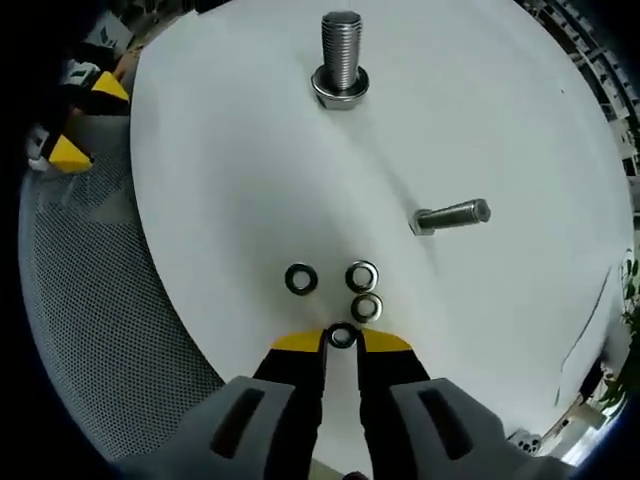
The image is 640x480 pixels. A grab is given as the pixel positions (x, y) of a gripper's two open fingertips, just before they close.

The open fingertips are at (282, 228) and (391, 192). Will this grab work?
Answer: No

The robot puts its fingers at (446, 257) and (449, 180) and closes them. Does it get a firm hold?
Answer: Yes

